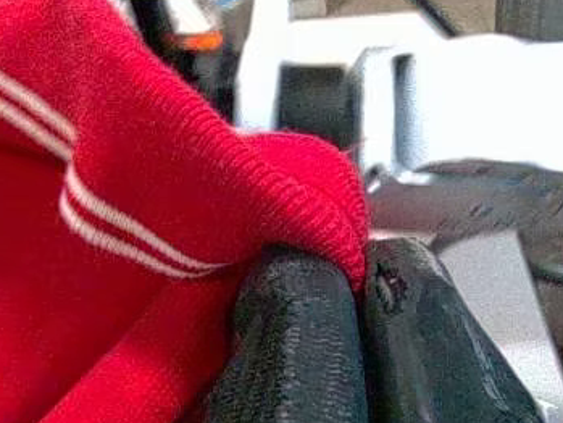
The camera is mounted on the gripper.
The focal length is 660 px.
**How far off is the spot at pixel <149, 333> from whoever took this picture?**
Approximately 9.4 cm

**What's the depth to the spot at pixel <87, 180>?**
Approximately 9.2 cm

**Figure out whether the spot at pixel <212, 409> or the spot at pixel <433, 159> is nearer the camera.**
The spot at pixel <212, 409>

**Distance of the spot at pixel <102, 138> from the lens?**
Approximately 8.7 cm

**Say the depth of the spot at pixel <226, 297>.**
Approximately 8.9 cm

**At what distance from the camera does the spot at pixel <287, 231> appear?**
Approximately 7.9 cm

**Kindly provide the distance between the spot at pixel <149, 333> and the spot at pixel <102, 138>.**
Approximately 2.8 cm

